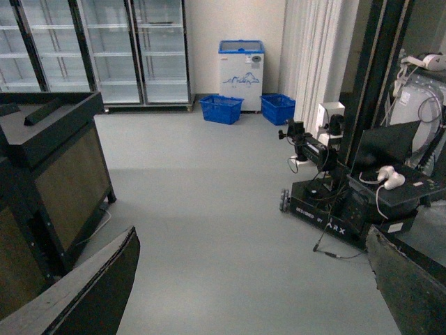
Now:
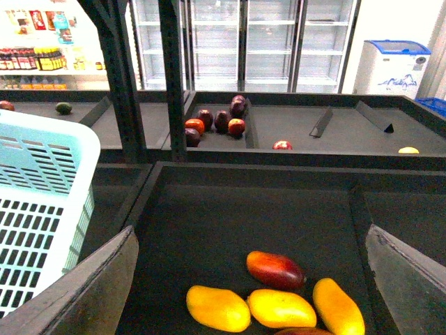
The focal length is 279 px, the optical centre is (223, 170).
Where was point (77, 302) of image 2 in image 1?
on the gripper
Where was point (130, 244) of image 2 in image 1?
on the gripper
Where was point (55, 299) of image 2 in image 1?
on the gripper
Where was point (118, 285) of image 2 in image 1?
on the gripper
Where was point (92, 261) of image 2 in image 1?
on the gripper
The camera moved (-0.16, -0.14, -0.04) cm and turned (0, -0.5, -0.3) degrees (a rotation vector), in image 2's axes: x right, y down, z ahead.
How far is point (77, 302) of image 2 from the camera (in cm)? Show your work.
In image 1: it moves with the camera, so can't triangulate
Estimated depth ≈ 6.9 cm
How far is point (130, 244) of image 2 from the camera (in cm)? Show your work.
In image 1: it moves with the camera, so can't triangulate
Estimated depth ≈ 9.4 cm
